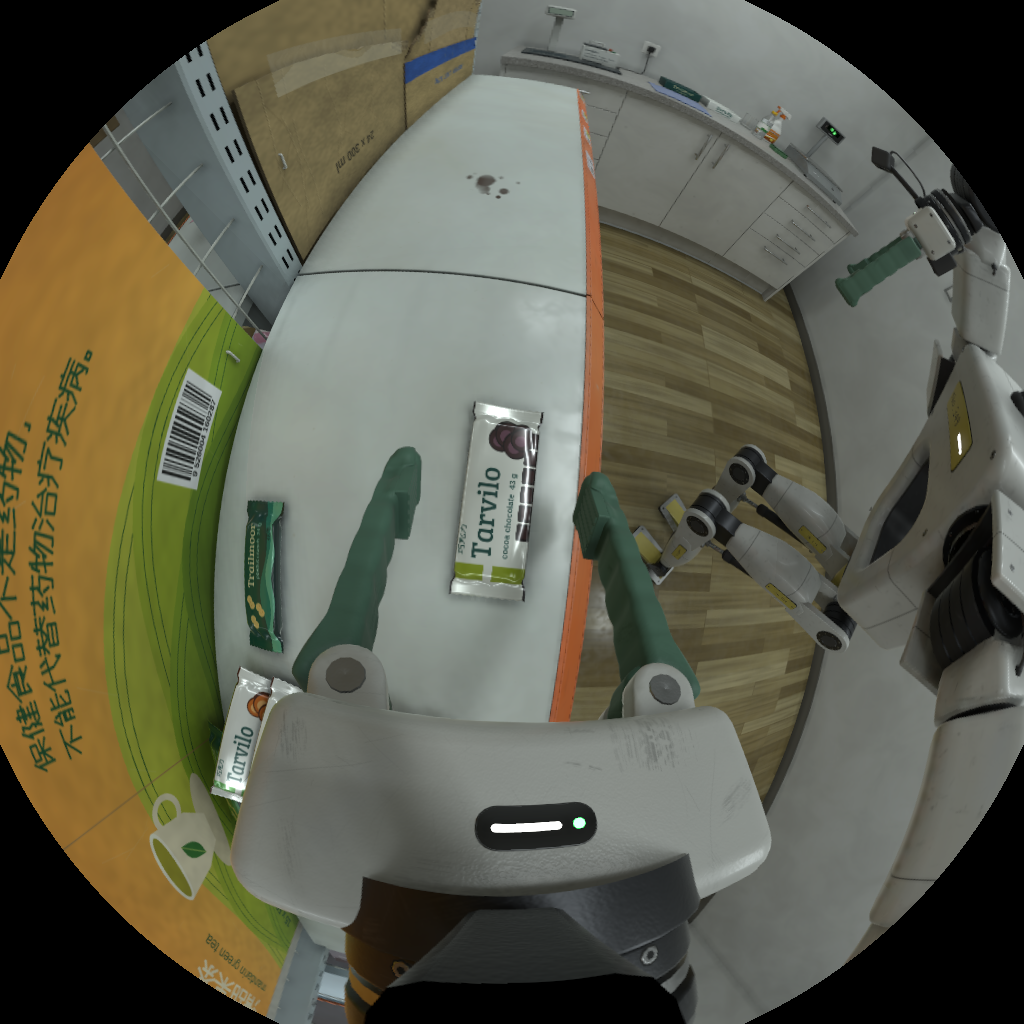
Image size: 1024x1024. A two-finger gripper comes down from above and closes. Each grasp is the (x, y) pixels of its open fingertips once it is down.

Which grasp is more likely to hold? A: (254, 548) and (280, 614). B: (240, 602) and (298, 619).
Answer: B

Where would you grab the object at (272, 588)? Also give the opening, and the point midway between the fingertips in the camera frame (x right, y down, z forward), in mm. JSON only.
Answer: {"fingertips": [[241, 573], [294, 580]], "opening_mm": 50, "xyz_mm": [-175, 46, 195]}

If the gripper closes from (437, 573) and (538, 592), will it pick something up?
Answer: No

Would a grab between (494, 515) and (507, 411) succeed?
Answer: No

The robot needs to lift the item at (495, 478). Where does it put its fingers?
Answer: [[446, 493], [547, 505]]

